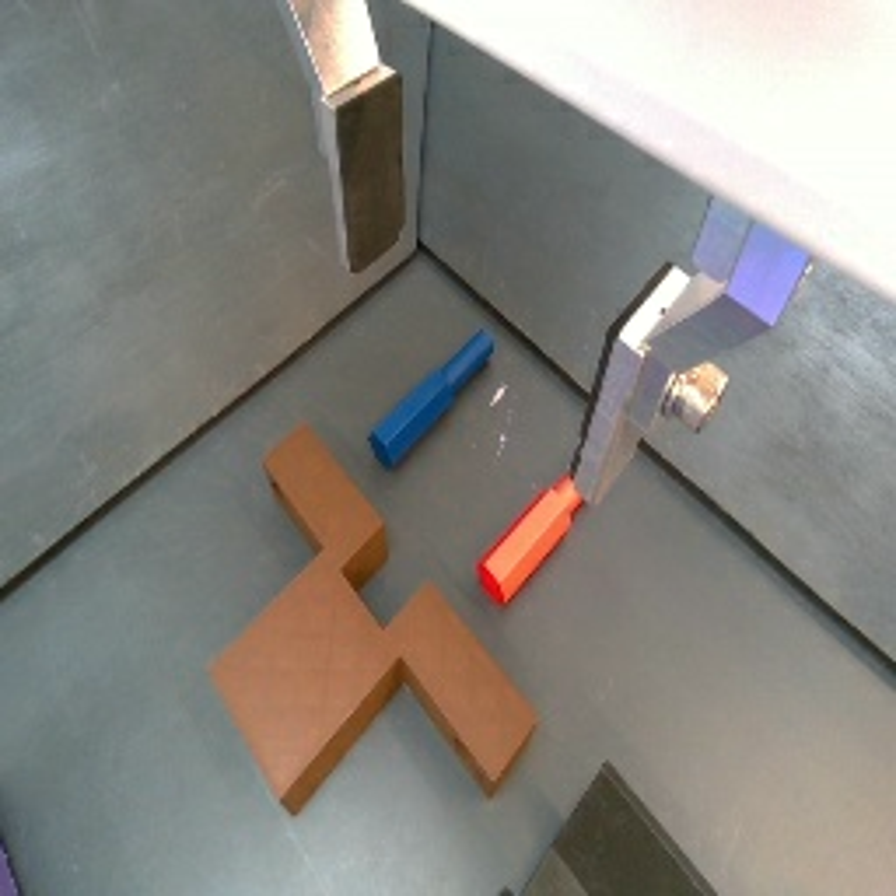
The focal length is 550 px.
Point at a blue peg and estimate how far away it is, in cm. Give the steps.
Position in the image: (428, 397)
Edge pixels: (375, 455), (491, 339)
Apparent span = √((491 − 375)² + (455 − 339)²) = 164 px
Real span ≈ 10.1 cm
Distance = focal length × real span ÷ apparent span = 550 × 10.1 ÷ 164 = 33.9 cm
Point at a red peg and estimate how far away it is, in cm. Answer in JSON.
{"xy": [530, 547], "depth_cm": 29.7}
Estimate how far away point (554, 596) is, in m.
0.305
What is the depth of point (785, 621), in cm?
29.7
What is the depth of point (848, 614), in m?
0.290
